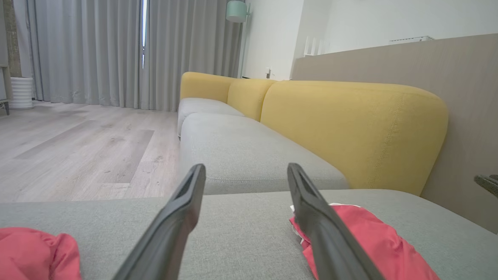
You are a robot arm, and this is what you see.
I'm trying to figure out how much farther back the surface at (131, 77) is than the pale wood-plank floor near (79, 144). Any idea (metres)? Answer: 1.66 m
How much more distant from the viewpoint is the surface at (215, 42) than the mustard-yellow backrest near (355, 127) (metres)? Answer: 2.62 m
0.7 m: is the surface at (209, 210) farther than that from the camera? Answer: no
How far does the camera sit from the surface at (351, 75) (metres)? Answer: 1.26 m
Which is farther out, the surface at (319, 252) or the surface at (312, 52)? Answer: the surface at (312, 52)
